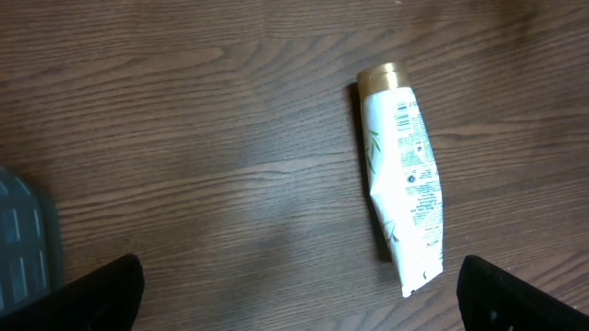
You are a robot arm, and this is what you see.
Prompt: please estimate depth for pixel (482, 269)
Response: 8.0 centimetres

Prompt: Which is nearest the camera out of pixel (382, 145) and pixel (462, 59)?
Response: Pixel (382, 145)

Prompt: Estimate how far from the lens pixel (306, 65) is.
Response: 30.8 centimetres

